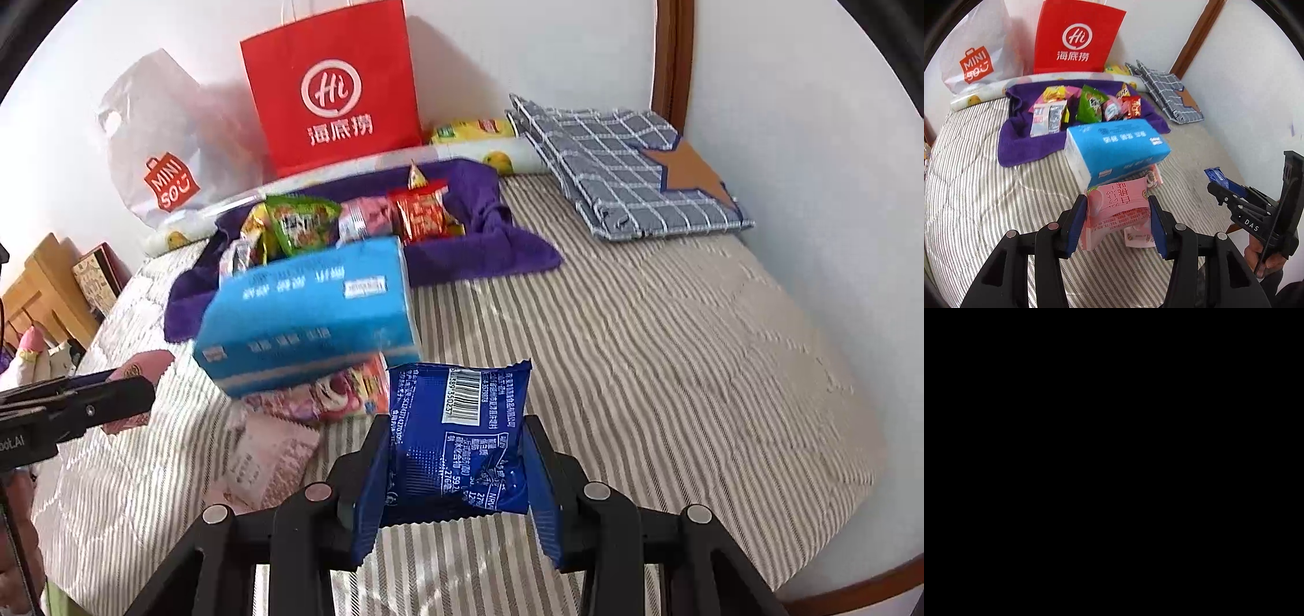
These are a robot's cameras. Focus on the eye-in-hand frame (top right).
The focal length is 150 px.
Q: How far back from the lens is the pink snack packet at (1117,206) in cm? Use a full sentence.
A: The range from the camera to the pink snack packet at (1117,206) is 10.2 centimetres.
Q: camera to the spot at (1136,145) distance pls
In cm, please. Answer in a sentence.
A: The distance from the camera to the spot at (1136,145) comes out to 21.3 centimetres.
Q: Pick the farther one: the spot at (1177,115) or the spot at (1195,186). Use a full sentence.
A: Given the spot at (1177,115) and the spot at (1195,186), the farther one from the lens is the spot at (1177,115).
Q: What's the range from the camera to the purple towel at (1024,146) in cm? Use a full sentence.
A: The range from the camera to the purple towel at (1024,146) is 18.4 centimetres.
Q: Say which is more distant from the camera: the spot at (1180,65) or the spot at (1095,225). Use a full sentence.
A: Measured from the camera, the farther of the spot at (1180,65) and the spot at (1095,225) is the spot at (1180,65).
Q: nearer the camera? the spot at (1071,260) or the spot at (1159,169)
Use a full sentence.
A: The spot at (1071,260) and the spot at (1159,169) differ in depth, and the closer of them is the spot at (1071,260).
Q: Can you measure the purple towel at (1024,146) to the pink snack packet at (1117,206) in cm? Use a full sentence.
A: Going straight from the purple towel at (1024,146) to the pink snack packet at (1117,206) covers 16.9 centimetres.
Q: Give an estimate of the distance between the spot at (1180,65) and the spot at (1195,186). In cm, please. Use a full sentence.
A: Taking depth into account, the spot at (1180,65) and the spot at (1195,186) are 66.9 centimetres apart.
